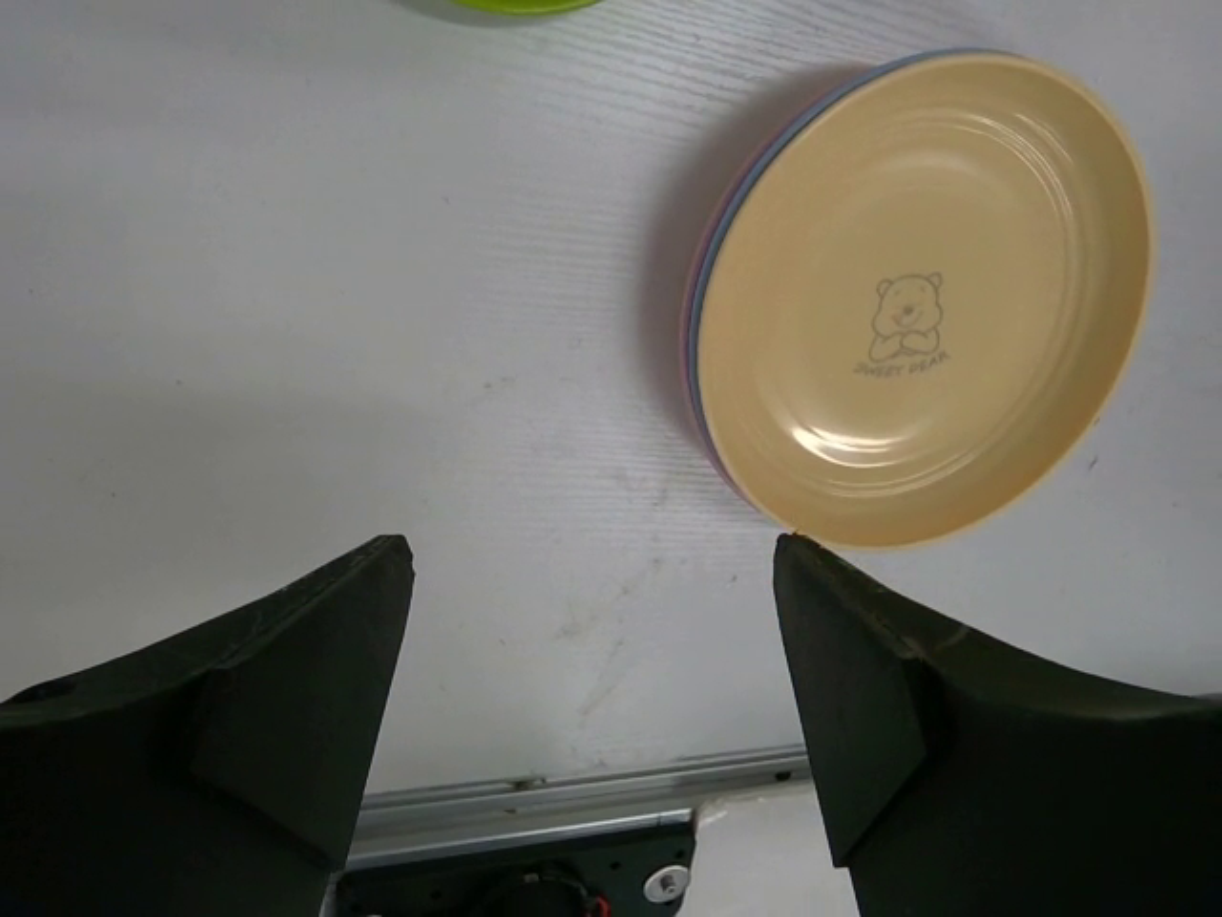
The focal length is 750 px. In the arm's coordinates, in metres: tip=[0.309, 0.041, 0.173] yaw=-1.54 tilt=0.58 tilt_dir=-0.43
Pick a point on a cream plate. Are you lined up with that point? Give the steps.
Cream plate: pixel (927, 289)
Where the gripper would land: (487, 365)
Gap right in the image ≈ 0.189 m
Gap up in the image ≈ 0.023 m
Image right, in the arm's axes = (cos(yaw), sin(yaw)) = (cos(-1.54), sin(-1.54)) = (0.031, -1.000)
Image up, in the arm's axes = (-sin(yaw), cos(yaw)) = (1.000, 0.031)
Move = gap right · image right + gap up · image up = 0.189 · (0.031, -1.000) + 0.023 · (1.000, 0.031) = (0.029, -0.188) m
Goal = tip + move = (0.309, 0.041) + (0.029, -0.188) = (0.338, -0.147) m
Length of the move = √(0.029² + (-0.188)²) = 0.190 m
Lined up (within 0.02 m)? 0.190 ≥ 0.02, so no
